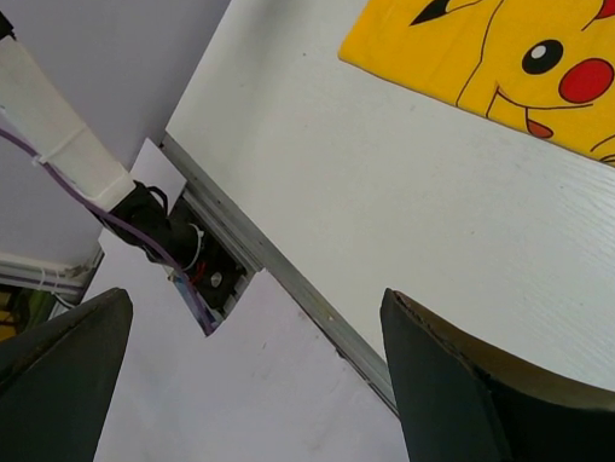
[request] Ignoring left-right and up-down, how far ahead of the fingers along the gripper's axis is the cloth @ (x=537, y=39) (mm)?
[reply] 292 millimetres along the approach axis.
[request] left or right of the gripper, the cloth @ (x=537, y=39)?
[reply] I'm going with right.
